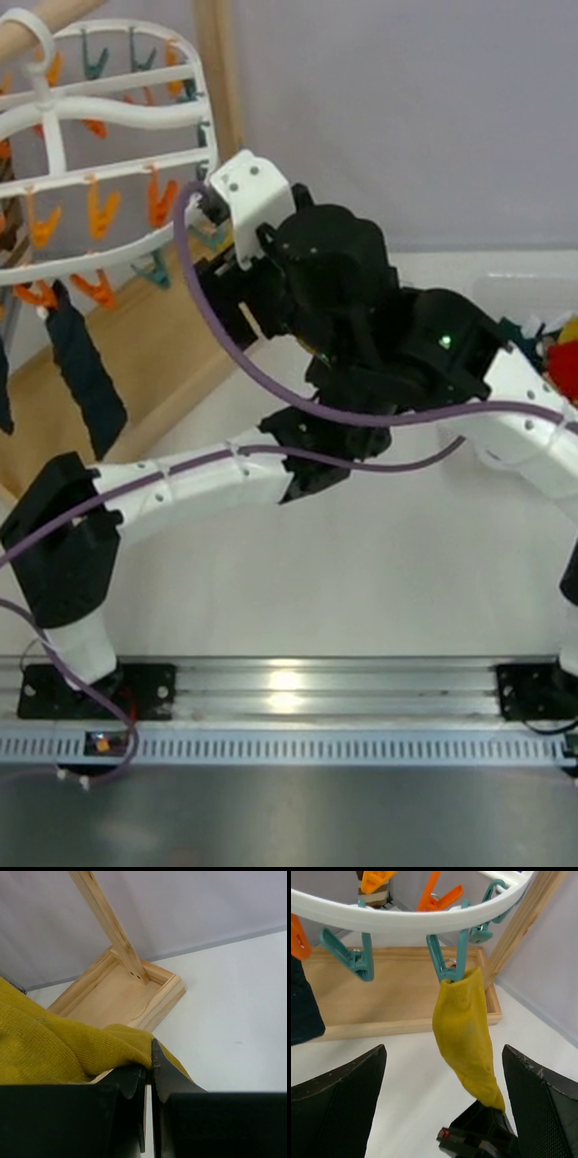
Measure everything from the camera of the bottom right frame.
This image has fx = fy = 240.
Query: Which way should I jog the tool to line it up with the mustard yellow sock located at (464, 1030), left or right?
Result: right
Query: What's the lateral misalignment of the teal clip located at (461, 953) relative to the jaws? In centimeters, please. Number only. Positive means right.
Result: 1.3
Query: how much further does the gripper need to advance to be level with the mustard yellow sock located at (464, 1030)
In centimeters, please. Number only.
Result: 3.7
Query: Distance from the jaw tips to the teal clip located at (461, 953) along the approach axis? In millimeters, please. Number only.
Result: 63
